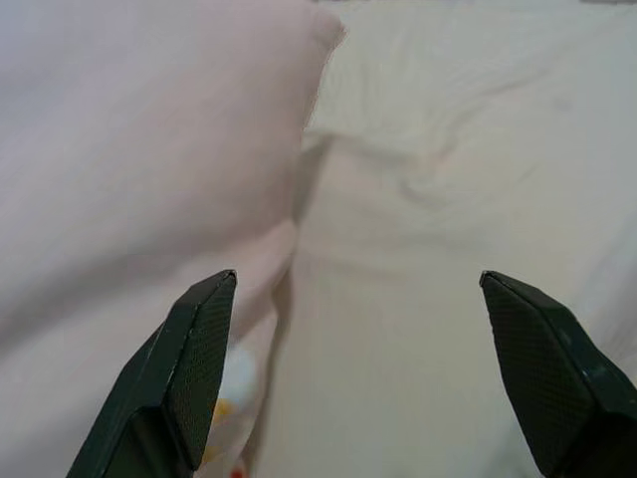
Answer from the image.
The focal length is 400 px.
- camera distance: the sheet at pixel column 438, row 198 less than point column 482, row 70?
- Yes
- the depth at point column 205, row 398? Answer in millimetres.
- Approx. 85 mm
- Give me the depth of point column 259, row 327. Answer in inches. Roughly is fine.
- Approx. 9 in
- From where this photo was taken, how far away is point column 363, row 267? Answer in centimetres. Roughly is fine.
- Approx. 29 cm
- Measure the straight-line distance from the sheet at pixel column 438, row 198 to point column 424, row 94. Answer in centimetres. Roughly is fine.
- Approx. 19 cm
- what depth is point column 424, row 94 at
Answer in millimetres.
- Approx. 466 mm
